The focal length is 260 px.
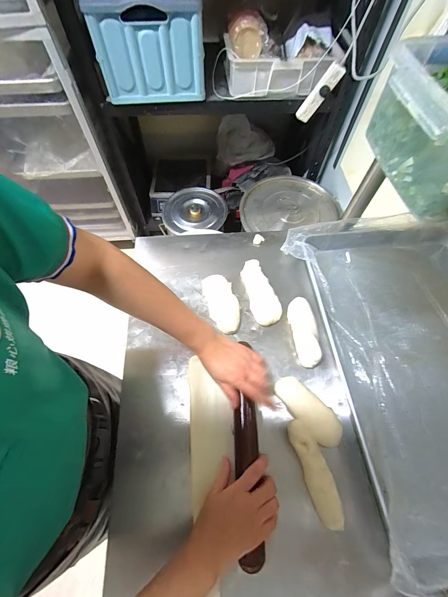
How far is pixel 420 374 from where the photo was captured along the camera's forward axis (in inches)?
20.25

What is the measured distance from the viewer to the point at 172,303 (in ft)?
1.321

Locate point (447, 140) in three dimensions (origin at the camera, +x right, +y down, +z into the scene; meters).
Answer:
(0.202, -0.142, 0.241)

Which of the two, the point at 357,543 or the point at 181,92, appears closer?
the point at 357,543

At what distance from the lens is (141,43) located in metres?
0.889

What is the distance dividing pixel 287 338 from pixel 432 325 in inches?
12.58

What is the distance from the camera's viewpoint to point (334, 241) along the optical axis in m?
0.623

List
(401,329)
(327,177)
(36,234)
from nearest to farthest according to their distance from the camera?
(36,234)
(401,329)
(327,177)

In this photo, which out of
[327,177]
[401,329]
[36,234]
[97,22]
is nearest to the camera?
[36,234]

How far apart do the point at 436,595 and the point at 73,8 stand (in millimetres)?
1577

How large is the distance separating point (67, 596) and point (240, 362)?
1373 mm

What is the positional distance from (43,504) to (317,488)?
0.371m

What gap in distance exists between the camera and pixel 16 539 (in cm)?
18.4

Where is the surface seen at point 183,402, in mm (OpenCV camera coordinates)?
(-75, 193, 480)

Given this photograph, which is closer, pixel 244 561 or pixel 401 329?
pixel 244 561

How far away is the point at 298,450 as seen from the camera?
416mm

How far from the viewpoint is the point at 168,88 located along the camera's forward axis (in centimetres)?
102.3

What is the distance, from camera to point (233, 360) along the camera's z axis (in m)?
0.440

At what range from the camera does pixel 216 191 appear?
1389 millimetres

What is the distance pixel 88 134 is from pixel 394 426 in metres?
1.370

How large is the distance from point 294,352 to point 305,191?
1018mm

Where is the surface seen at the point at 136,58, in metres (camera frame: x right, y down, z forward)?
(-0.306, -0.835, 0.926)

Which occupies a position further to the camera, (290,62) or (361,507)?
(290,62)
